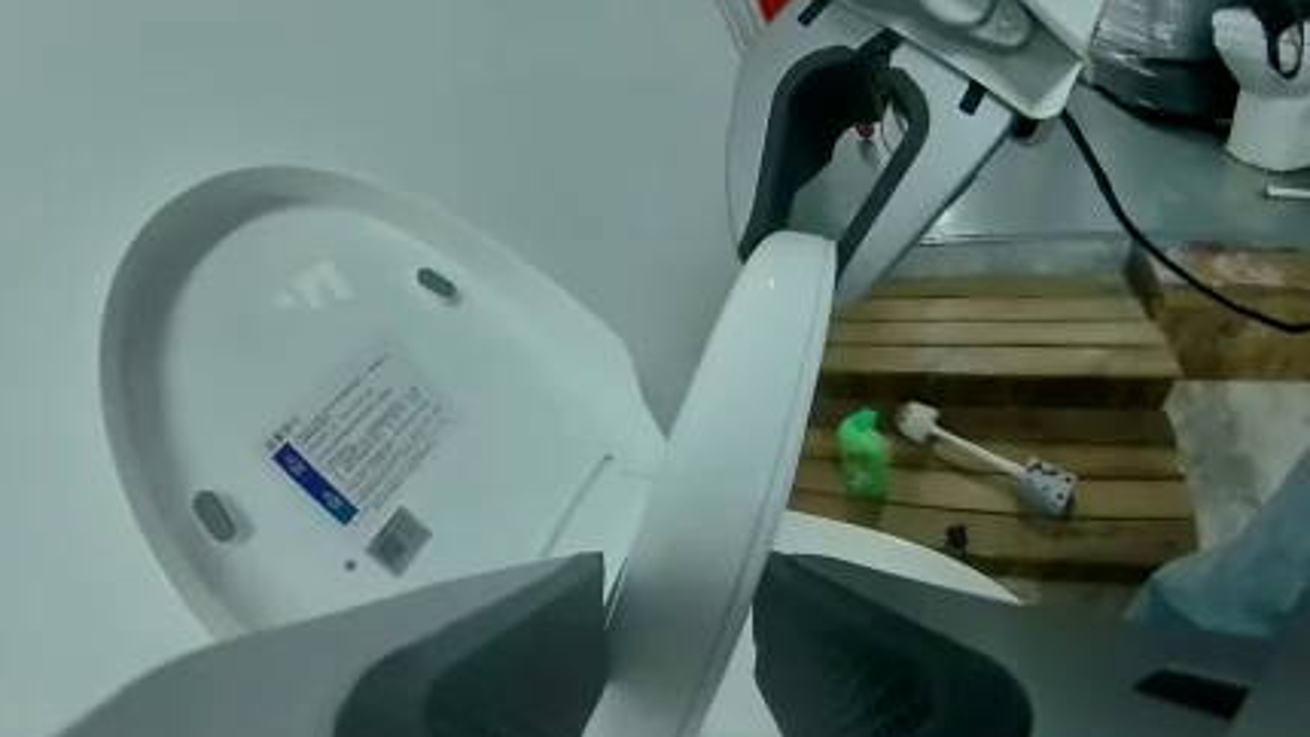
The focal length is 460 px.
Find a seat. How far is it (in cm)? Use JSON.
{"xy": [720, 443], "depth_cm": 9.6}
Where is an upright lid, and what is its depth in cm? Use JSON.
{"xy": [361, 397], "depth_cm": 34.0}
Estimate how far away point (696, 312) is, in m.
0.986
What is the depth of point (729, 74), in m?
1.153
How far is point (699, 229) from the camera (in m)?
0.995
